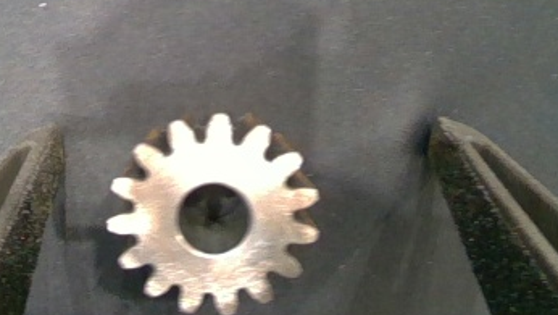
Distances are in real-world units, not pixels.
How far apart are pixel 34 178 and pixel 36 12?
4.1 cm

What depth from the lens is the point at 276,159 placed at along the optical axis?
103 mm

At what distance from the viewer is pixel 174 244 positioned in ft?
0.34

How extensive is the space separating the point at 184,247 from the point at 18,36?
6.3 centimetres

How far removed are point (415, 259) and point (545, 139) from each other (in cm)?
4.2

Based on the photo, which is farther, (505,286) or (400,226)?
(400,226)

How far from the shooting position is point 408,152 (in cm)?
13.2

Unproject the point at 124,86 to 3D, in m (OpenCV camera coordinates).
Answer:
(-0.036, -0.017, 0.120)

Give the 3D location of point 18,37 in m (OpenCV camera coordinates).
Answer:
(-0.061, -0.028, 0.114)

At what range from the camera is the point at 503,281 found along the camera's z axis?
0.10 meters

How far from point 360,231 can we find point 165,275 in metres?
0.05

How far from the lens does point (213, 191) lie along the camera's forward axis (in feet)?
0.36

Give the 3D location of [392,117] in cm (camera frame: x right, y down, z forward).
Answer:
(2.6, -1.0, 13.0)

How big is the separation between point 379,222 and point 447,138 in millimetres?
27

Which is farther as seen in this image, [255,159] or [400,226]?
[400,226]

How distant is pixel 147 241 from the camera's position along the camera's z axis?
10.1cm

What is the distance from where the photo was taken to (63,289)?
12.7 centimetres

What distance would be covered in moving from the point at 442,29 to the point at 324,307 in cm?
7.3

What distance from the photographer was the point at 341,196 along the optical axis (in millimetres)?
132

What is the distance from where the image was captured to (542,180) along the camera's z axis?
13.8 cm

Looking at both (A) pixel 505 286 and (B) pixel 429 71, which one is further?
(B) pixel 429 71
